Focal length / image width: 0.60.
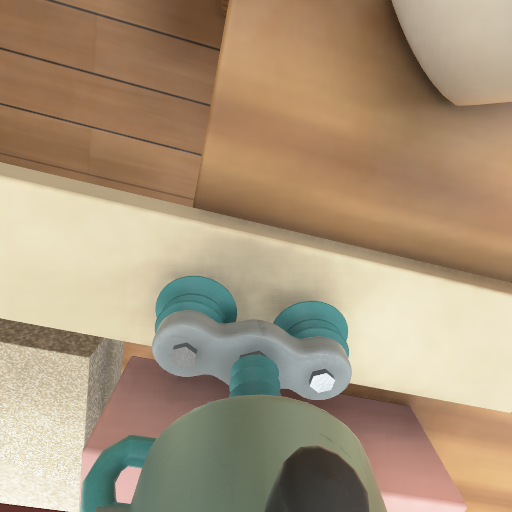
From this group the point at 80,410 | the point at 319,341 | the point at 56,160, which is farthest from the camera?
the point at 56,160

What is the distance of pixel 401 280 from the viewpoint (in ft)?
0.478

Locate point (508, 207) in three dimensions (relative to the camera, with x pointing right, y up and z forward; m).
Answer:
(0.125, 0.024, 0.156)

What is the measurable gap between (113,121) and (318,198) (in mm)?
878

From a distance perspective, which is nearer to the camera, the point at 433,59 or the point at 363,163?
the point at 433,59

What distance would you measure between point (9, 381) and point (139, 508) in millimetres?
633

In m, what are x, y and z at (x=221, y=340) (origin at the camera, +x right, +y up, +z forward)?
(-0.011, -0.028, 0.104)

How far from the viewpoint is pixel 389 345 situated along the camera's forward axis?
16.0 centimetres

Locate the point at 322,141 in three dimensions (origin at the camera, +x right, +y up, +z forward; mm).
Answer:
(30, 52, 143)

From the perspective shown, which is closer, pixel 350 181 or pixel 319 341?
pixel 319 341

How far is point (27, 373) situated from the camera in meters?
0.517

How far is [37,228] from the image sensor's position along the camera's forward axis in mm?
133

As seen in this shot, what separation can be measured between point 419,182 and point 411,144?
0.019 metres

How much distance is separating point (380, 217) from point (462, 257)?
52 millimetres

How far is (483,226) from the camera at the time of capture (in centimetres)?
15.9

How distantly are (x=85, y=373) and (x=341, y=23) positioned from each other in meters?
0.580

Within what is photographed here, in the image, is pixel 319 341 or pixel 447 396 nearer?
pixel 319 341

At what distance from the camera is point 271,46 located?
128 millimetres

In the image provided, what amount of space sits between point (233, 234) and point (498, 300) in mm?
130

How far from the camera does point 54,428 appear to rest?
22.28 inches

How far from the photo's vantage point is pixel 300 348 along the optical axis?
0.109 meters

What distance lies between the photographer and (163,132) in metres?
0.863

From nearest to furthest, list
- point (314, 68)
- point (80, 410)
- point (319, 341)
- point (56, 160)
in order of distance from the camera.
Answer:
point (319, 341) → point (314, 68) → point (80, 410) → point (56, 160)
